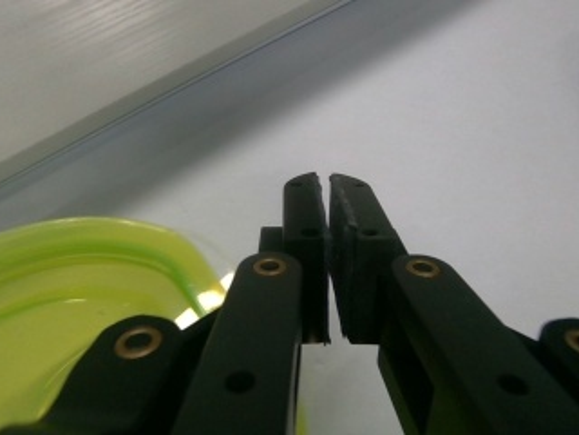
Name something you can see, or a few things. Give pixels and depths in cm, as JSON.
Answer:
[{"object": "yellow-green dish", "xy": [49, 299], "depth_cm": 13.4}]

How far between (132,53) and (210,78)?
3.7 cm

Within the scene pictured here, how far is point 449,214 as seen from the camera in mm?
172

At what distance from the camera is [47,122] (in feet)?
0.543

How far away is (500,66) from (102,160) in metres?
0.208

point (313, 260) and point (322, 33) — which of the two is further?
point (322, 33)

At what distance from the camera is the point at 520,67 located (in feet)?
0.688

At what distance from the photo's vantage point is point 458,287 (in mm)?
69

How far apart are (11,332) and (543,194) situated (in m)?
0.219

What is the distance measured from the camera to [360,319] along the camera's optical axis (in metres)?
0.084

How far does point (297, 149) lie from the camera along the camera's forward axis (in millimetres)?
182

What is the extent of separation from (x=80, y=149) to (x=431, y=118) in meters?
0.166

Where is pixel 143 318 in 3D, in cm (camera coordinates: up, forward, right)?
(-1.7, 6.7, -2.5)

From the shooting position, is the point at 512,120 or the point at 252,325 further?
the point at 512,120

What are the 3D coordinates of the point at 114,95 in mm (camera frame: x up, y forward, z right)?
(54, 173, -76)

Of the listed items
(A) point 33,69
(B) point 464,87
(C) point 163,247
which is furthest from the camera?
(B) point 464,87

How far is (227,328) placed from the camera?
6.1 cm

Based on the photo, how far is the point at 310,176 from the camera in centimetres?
12.0
